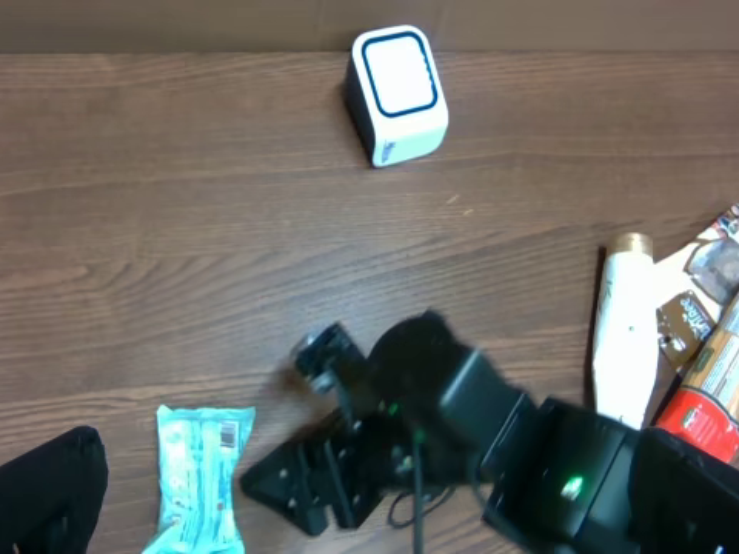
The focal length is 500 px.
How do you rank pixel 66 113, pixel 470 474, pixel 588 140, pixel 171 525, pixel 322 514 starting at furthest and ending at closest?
pixel 588 140 → pixel 66 113 → pixel 171 525 → pixel 322 514 → pixel 470 474

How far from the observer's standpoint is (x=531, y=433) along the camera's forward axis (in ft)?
0.937

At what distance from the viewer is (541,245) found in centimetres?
59.0

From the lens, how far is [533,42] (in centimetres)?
66.7

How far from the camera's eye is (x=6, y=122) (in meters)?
0.513

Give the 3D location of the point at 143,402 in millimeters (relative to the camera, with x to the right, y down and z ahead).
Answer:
(-209, 116, 456)

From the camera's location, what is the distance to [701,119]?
705 millimetres

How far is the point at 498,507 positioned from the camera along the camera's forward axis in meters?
0.278

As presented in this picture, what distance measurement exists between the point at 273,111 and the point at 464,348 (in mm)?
419

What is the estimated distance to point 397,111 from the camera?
0.529 metres

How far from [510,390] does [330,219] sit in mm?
325

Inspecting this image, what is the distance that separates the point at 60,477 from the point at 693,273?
674 millimetres

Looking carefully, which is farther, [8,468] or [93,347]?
[93,347]

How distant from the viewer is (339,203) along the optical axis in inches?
21.91

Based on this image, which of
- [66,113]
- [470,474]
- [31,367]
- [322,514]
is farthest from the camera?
[66,113]

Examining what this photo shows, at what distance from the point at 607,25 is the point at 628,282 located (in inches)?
14.06

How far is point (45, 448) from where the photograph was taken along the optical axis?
0.080 meters

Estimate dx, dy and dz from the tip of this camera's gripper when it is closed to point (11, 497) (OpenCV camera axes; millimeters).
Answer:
(-48, -2, -26)

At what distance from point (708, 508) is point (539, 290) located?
52.3cm

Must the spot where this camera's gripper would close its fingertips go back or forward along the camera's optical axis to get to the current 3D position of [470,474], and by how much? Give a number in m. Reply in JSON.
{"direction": "forward", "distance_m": 0.184}

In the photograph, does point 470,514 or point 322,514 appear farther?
point 470,514

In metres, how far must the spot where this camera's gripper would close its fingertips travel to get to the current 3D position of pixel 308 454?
0.262

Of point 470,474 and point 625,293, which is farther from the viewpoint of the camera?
point 625,293

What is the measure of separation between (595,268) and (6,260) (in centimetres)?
62.9

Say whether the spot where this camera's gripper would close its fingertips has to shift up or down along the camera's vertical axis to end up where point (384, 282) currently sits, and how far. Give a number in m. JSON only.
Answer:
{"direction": "up", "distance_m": 0.028}

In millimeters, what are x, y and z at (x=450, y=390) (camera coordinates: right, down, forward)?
(41, 57, 252)

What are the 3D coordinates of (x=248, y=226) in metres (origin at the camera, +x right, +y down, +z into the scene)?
(-0.128, -0.053, 0.528)
